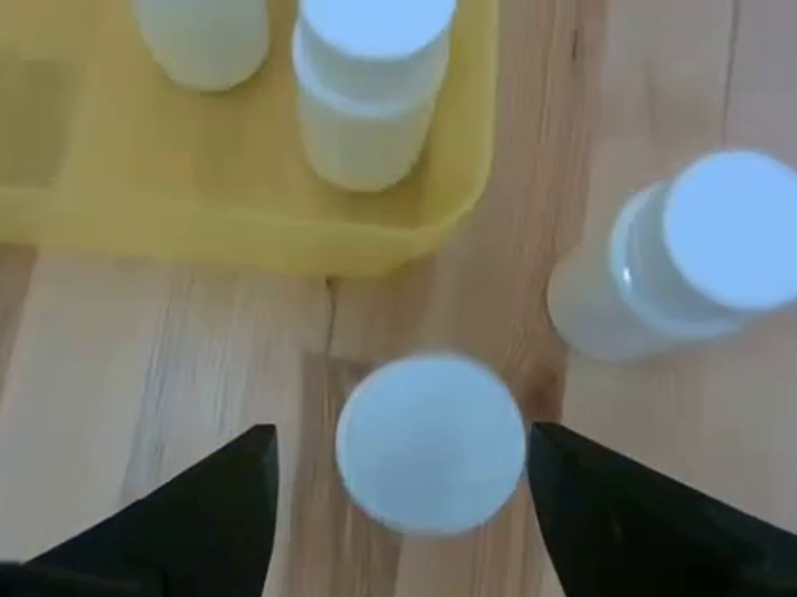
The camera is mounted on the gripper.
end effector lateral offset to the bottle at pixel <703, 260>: right by 2.5 inches
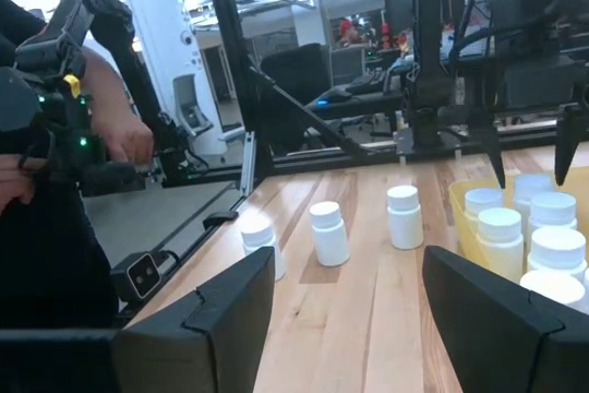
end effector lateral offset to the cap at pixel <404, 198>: right by 3.5 inches
